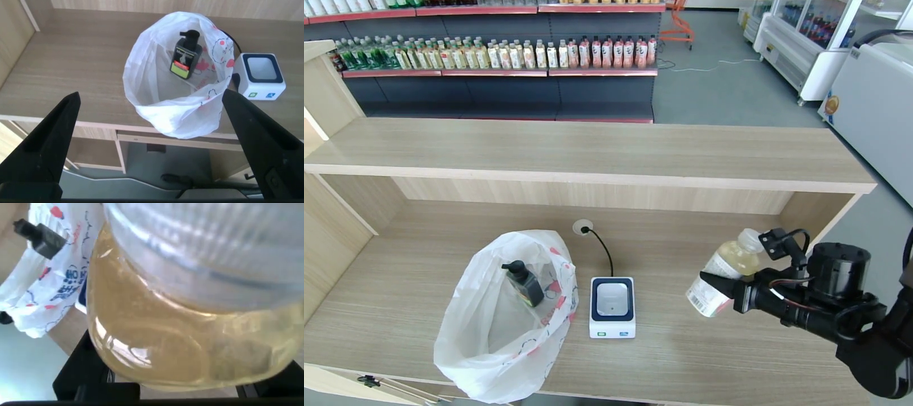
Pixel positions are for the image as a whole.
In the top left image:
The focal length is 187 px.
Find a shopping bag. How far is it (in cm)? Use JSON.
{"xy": [179, 90], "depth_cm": 49.1}
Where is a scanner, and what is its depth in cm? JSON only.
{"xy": [260, 76], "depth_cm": 44.6}
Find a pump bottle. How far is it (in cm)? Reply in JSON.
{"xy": [184, 54], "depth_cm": 44.6}
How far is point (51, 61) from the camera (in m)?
0.544
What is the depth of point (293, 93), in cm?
49.5
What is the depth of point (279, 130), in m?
0.088
